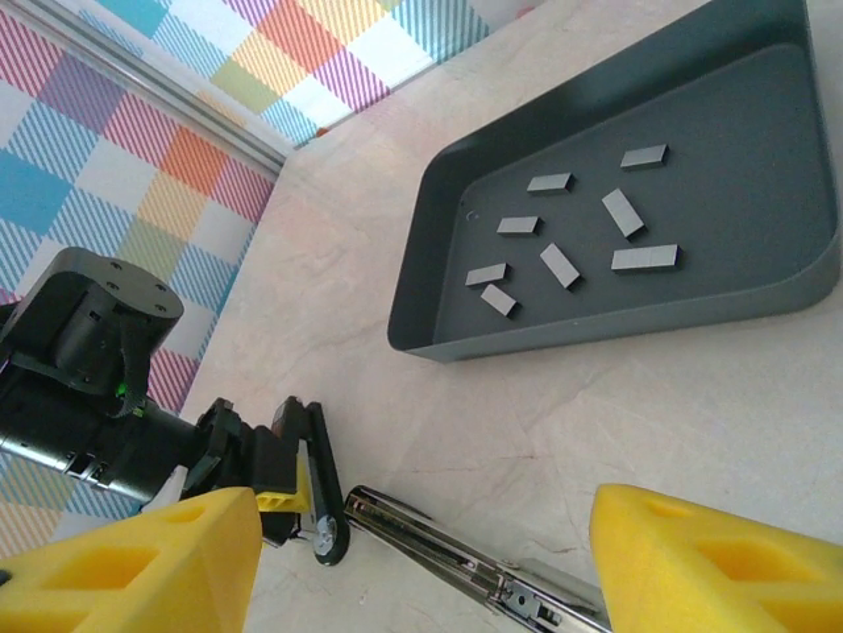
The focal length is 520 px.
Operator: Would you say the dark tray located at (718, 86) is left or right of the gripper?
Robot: right
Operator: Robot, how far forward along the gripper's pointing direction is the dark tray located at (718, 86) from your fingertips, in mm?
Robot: 271 millimetres
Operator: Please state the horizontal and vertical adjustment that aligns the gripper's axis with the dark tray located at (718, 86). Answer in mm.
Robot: right by 179 millimetres / up by 61 millimetres
